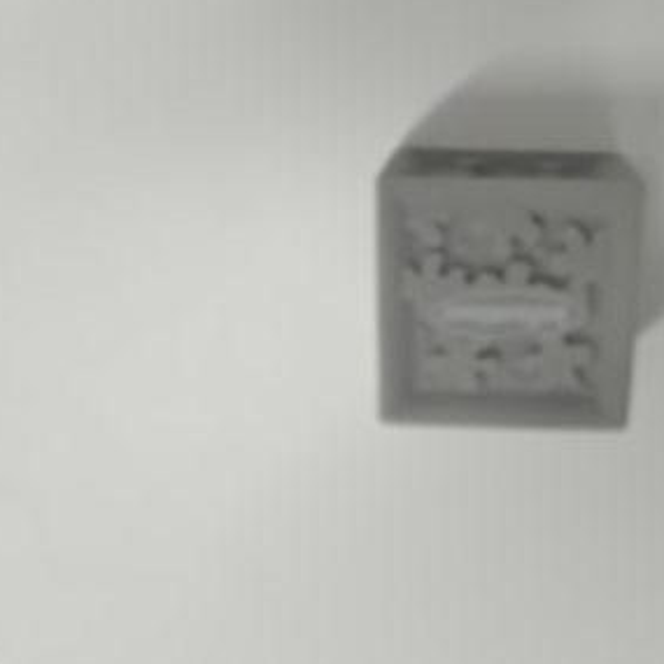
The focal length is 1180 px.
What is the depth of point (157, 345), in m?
0.30
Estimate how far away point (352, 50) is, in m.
0.28
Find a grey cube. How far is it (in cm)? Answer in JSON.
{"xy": [506, 248], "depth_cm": 24.6}
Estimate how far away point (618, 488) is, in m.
0.32
